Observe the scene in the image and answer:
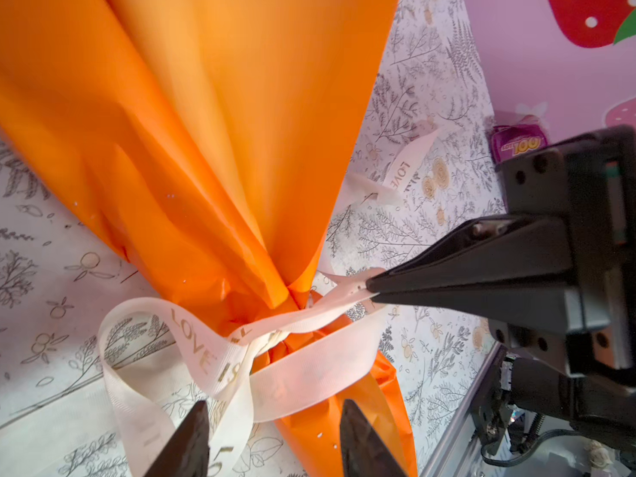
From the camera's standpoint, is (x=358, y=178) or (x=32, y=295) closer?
(x=32, y=295)

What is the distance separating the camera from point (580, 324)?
0.426 feet

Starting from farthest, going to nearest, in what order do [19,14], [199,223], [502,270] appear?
[502,270] > [199,223] > [19,14]

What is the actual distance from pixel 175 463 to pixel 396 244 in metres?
0.288

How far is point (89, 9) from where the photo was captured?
0.229 ft

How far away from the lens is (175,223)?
0.119m

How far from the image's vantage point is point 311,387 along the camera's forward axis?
0.485ft

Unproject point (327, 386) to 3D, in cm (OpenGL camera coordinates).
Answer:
(0.4, -7.2, -14.9)

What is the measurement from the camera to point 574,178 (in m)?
0.127

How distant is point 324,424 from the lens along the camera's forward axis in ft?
0.487

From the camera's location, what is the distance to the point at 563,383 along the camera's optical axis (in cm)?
39.0

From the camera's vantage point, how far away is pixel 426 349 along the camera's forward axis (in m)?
0.335

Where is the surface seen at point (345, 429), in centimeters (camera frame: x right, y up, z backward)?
(0.8, -5.3, -8.6)

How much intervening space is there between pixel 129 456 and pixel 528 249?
0.682 ft

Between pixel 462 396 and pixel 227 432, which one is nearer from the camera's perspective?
pixel 227 432

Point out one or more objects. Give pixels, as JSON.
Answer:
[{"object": "ribbon strand", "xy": [305, 313]}]

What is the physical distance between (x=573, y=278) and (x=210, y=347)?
6.00 inches

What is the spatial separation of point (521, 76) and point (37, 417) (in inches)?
29.66
